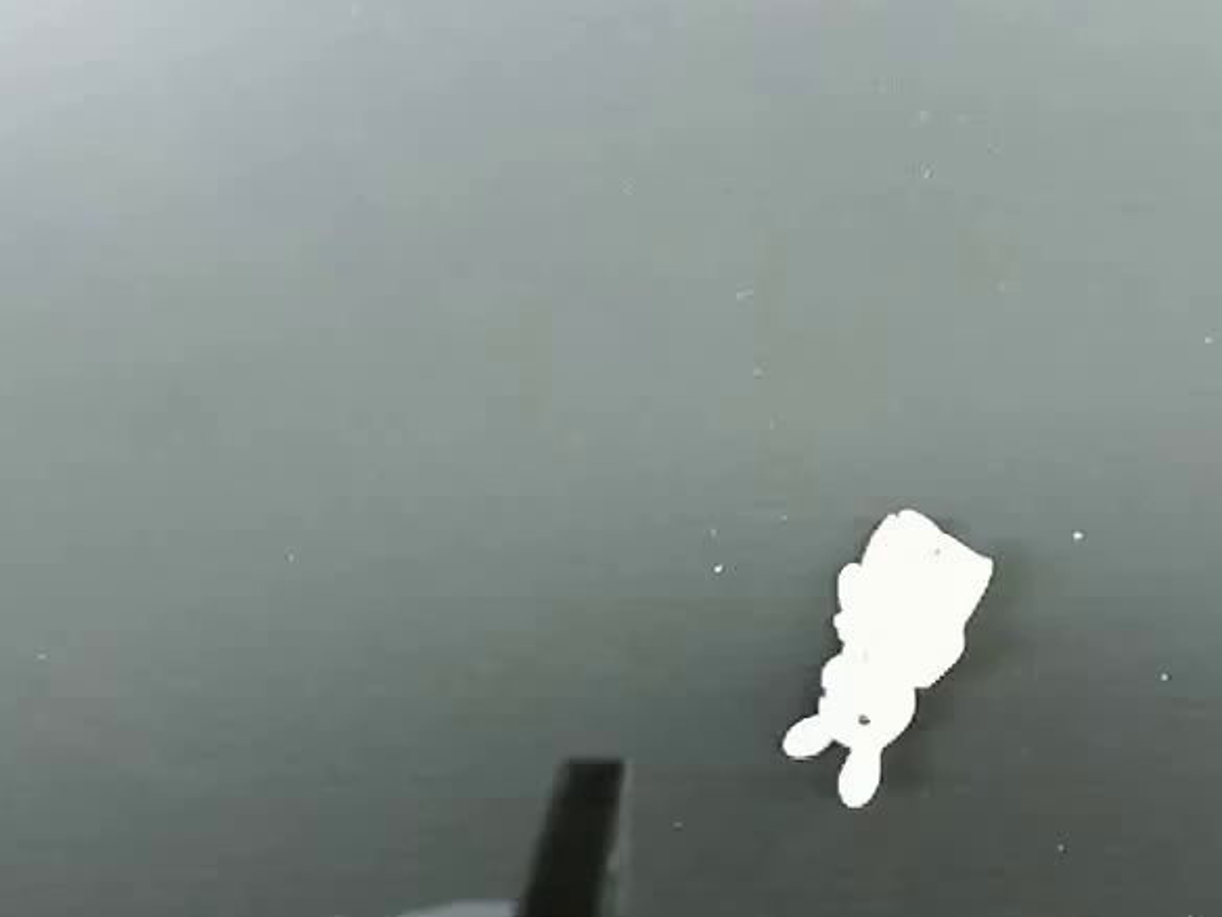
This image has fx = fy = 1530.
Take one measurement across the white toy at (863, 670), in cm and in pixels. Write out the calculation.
Physical size ≈ 9.3 cm
Edges: (810, 757), (947, 537)
Apparent size = √((947 − 810)² + (757 − 537)²) = 259 px
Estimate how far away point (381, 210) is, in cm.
48.6
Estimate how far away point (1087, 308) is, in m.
0.493
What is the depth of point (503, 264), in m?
0.491
